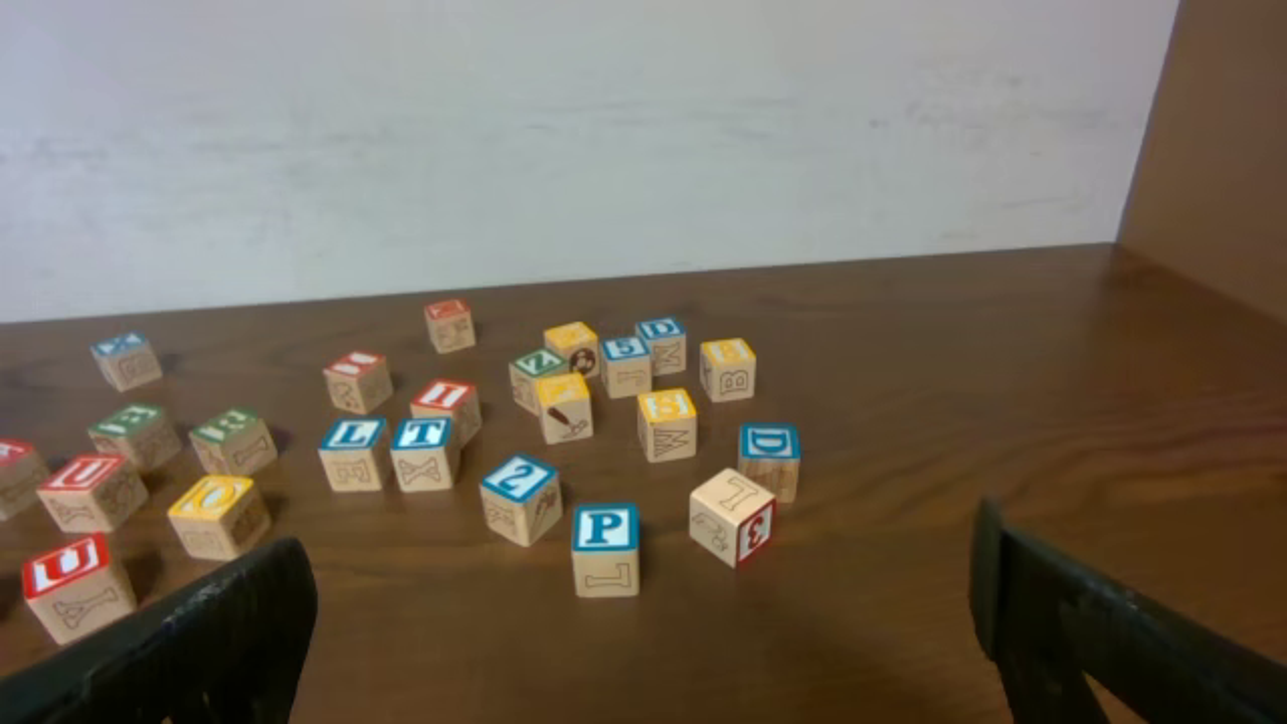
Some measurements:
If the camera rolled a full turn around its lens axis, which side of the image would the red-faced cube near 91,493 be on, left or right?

left

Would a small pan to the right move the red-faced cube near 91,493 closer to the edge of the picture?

yes

